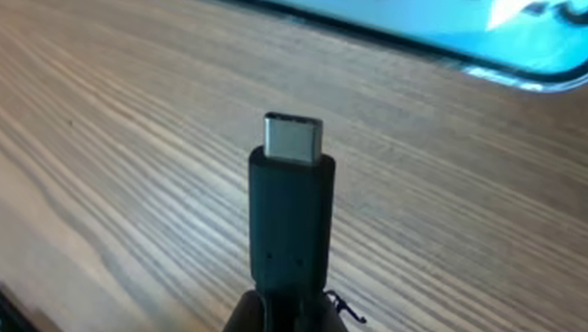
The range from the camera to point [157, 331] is 37 cm.
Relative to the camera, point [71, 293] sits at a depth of 43 cm.
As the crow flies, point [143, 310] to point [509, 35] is 36 cm.
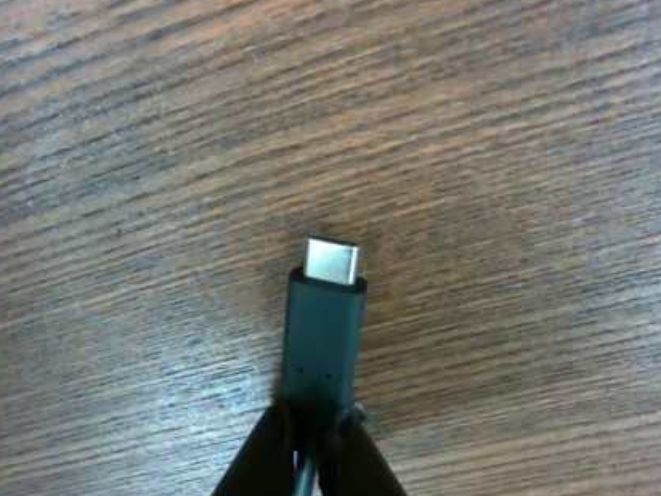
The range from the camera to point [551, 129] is 7 cm.
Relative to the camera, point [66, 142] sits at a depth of 8 cm.
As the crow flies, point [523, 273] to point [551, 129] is 2 cm.
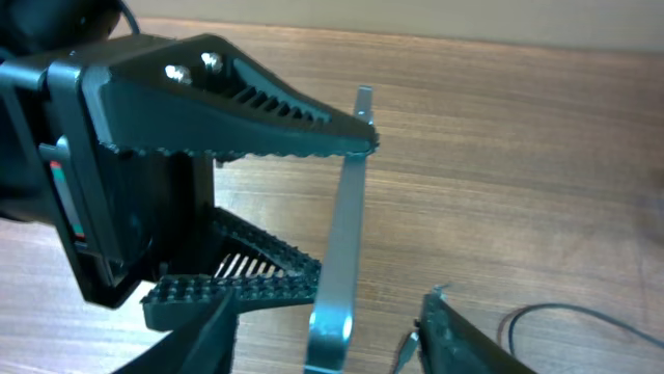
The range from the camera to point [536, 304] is 37 cm.
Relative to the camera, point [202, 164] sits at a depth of 16 cm.
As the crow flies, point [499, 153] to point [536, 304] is 19 cm.
